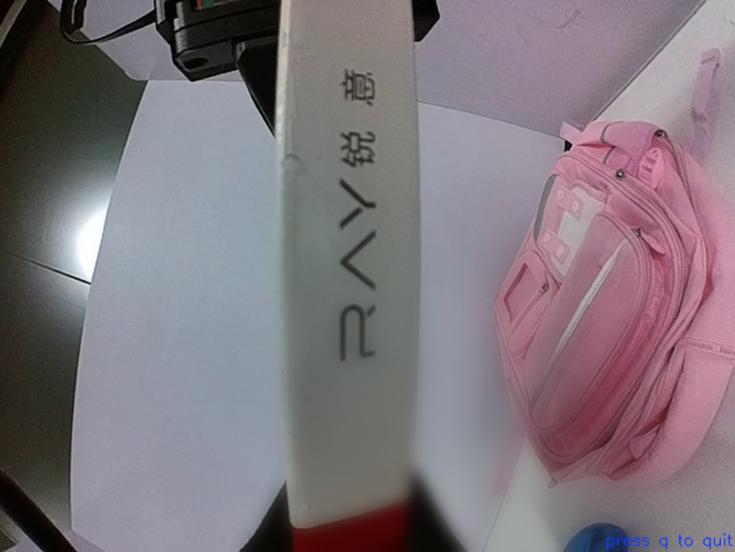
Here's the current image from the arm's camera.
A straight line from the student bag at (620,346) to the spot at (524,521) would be 14 inches long.
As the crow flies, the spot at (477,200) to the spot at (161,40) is 26 inches.
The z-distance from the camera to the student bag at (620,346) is 10 inches.
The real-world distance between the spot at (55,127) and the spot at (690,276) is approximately 52 inches.
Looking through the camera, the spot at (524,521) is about 18 inches away.
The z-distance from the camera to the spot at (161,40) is 23 inches.
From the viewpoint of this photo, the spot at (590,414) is 11 inches away.
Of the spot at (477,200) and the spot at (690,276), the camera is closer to the spot at (690,276).
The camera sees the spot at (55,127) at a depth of 33 inches.
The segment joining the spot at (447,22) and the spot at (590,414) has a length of 20 inches.
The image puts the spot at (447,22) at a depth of 18 inches.
